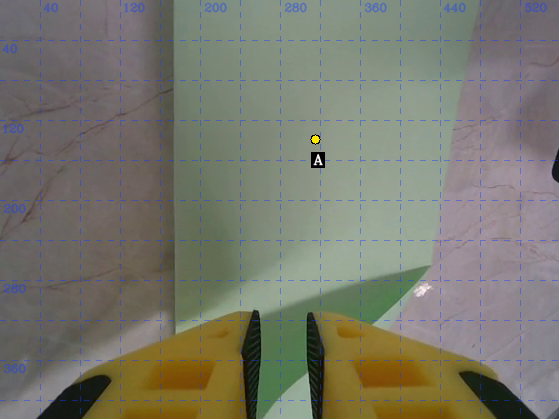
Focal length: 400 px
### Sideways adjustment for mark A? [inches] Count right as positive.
0.4

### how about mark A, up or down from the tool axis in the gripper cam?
up

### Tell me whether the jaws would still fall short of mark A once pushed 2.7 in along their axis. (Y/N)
N

